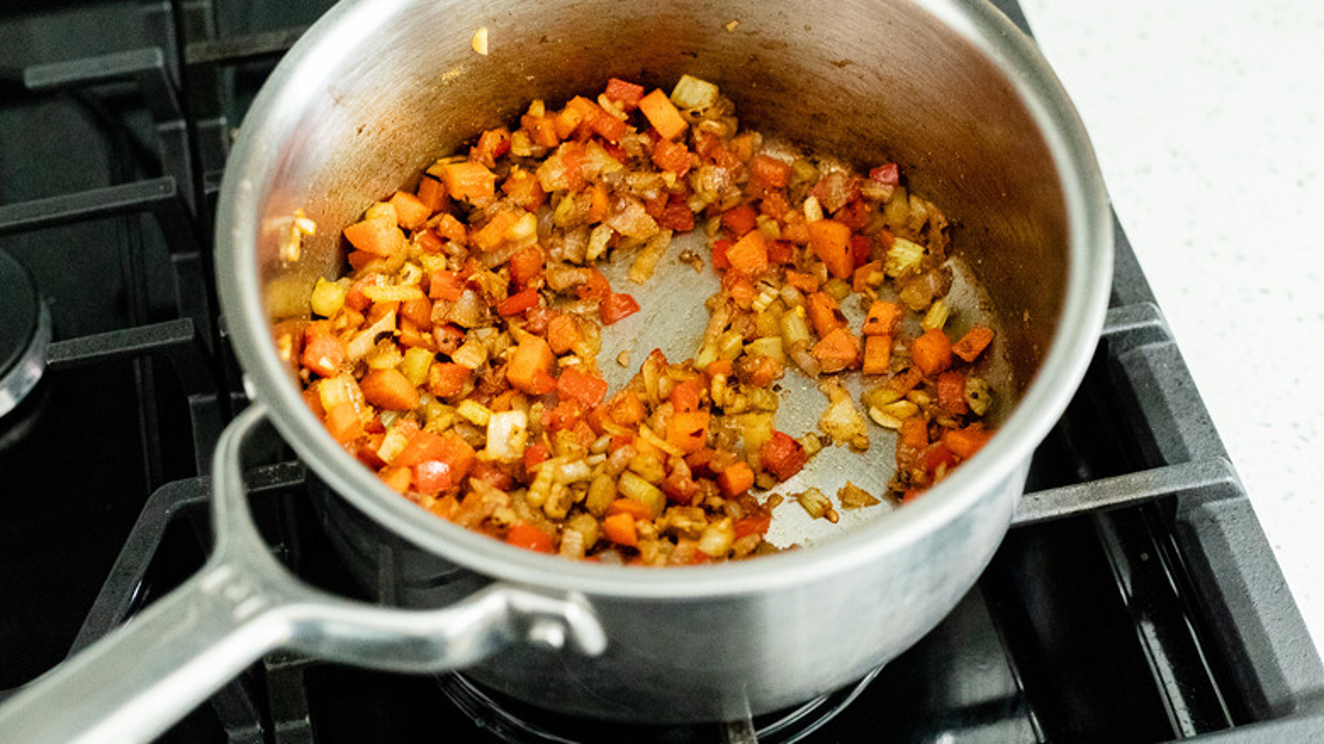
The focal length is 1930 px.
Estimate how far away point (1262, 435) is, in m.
0.614
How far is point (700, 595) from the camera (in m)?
0.452
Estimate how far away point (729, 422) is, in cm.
60.8
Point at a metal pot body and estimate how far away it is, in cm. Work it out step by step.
Pixel: (703, 629)
Endpoints: (357, 578), (968, 588)
Span in the image = sqrt((968 - 357)**2 + (588 - 578)**2) = 611 px
Physical span ~ 15.5 cm
Depth = focal length * physical span / span in the image = 1930 * 15.5 / 611 = 49.0 cm
